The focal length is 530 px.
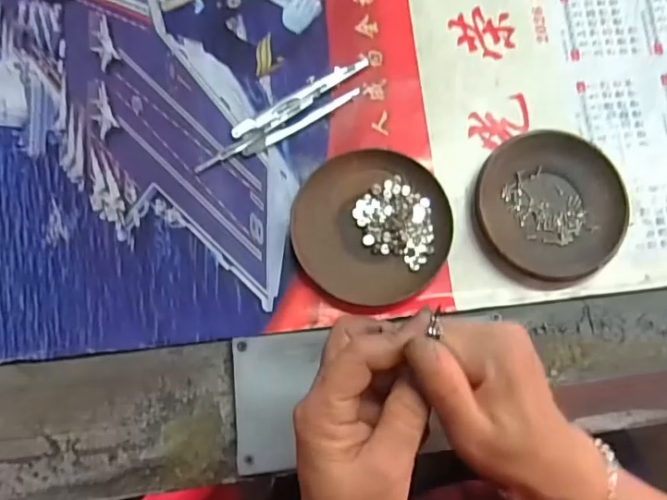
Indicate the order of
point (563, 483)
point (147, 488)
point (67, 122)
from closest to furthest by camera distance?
1. point (563, 483)
2. point (147, 488)
3. point (67, 122)

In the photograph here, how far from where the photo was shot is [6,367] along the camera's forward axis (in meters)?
0.369

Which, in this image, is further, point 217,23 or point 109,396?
point 217,23

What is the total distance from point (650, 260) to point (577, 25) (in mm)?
204

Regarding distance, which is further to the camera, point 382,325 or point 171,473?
point 171,473

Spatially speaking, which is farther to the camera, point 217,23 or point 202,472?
point 217,23

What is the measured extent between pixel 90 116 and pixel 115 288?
0.136m

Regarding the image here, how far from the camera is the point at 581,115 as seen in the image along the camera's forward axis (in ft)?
1.409

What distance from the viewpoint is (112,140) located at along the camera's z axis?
1.358 feet

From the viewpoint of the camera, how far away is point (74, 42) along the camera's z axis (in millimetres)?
430

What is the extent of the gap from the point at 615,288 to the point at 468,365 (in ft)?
0.679

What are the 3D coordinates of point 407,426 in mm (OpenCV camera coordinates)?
(35, 84, 242)

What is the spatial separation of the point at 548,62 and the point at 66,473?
0.480 m

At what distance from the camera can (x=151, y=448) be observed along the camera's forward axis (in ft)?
1.197

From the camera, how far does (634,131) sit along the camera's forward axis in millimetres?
426

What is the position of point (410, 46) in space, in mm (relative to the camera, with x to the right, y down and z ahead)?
(63, -163, 436)

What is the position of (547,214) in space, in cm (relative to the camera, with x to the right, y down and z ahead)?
(16.4, -2.6, 40.3)

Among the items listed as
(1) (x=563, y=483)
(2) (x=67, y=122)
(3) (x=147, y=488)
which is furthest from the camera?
(2) (x=67, y=122)

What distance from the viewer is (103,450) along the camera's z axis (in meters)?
0.362

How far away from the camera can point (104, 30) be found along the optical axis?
0.432m

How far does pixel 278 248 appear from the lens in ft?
1.303

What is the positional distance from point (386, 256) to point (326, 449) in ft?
0.586
